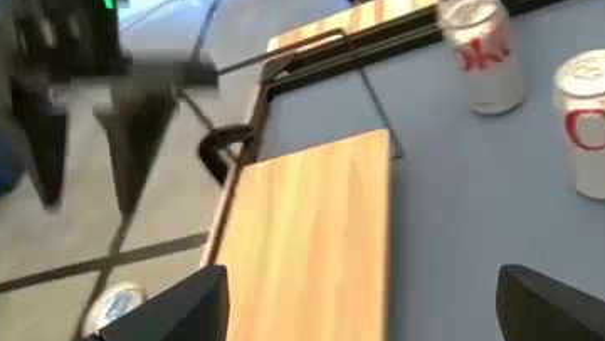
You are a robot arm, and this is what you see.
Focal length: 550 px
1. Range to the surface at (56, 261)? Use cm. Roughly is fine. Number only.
224
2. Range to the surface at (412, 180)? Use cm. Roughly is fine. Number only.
60
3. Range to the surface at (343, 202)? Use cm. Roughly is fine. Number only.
57
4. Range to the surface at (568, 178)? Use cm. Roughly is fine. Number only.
51
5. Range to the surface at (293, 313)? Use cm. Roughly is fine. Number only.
49
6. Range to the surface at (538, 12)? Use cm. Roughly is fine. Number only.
70
